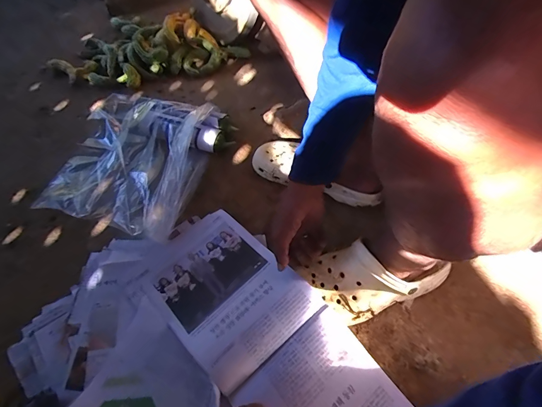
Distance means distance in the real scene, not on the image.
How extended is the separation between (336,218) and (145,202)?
406 mm

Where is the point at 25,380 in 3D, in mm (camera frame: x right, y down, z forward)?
(-365, 262, 447)

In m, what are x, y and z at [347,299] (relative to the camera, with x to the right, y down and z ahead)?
(0.115, 0.147, 0.497)

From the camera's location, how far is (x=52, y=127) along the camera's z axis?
758mm

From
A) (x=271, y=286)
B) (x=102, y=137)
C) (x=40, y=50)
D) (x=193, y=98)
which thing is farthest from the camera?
(x=40, y=50)

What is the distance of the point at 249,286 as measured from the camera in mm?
515

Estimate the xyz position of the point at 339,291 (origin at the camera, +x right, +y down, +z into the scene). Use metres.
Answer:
(0.104, 0.137, 0.503)

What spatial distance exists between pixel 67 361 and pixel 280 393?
32.3cm

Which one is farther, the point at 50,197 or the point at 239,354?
the point at 50,197

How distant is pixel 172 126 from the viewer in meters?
0.69

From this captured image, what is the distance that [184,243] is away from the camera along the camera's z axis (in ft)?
1.89

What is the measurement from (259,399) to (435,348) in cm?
27.2

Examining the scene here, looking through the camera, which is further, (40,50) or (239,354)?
(40,50)

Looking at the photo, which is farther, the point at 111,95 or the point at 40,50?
the point at 40,50

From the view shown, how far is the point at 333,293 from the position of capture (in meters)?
0.50

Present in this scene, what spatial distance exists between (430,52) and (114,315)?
0.54 m

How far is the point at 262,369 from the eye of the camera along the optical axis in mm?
452

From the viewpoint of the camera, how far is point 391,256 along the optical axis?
472 mm

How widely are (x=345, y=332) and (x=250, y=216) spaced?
10.69 inches

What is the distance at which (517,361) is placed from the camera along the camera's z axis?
49.5 centimetres

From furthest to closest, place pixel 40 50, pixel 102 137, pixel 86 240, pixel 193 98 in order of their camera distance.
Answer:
pixel 40 50 → pixel 193 98 → pixel 102 137 → pixel 86 240

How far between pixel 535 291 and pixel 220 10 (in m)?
0.96

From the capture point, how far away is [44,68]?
0.89 m
